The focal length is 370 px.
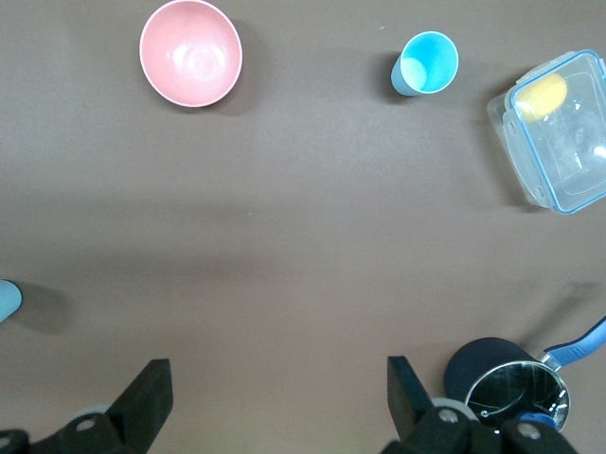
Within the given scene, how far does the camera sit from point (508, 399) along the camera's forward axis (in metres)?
0.591

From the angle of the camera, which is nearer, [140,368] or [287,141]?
[287,141]

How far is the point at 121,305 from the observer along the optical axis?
594 mm

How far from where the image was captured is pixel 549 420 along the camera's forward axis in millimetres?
574

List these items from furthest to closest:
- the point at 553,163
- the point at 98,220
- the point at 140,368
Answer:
the point at 140,368 > the point at 98,220 > the point at 553,163

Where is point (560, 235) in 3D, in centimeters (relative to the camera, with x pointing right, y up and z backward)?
(42.2, -1.2, -60.1)

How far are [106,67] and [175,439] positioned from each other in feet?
2.041

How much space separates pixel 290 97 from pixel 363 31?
143 mm

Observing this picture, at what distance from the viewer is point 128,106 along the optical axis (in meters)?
0.539

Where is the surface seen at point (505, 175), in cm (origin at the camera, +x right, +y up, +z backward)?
(31.8, 8.5, -58.0)

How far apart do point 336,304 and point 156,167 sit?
35.7cm

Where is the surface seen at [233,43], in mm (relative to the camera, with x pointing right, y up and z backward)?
(-98, 251, -495)

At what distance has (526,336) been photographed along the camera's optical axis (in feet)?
2.078

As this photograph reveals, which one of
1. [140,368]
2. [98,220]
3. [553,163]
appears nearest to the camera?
[553,163]

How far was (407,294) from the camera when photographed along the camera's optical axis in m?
0.610

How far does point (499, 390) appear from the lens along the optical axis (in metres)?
0.588

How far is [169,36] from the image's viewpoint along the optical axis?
496 mm

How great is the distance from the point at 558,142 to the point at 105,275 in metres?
0.712

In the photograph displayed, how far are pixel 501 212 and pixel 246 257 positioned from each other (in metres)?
0.418

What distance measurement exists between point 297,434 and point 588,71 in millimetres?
727

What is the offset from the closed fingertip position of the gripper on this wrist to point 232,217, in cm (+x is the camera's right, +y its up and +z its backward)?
(-10.3, 7.8, -41.1)

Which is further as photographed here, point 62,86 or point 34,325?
point 34,325

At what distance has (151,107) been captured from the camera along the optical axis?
0.540 meters

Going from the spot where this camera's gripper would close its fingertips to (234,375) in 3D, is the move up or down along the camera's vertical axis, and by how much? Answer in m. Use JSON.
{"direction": "down", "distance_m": 0.191}

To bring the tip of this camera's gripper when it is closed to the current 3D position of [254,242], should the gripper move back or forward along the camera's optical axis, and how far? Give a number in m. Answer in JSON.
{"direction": "forward", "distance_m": 0.420}

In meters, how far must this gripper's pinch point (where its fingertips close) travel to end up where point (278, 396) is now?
0.528

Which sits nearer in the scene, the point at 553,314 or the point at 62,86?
the point at 62,86
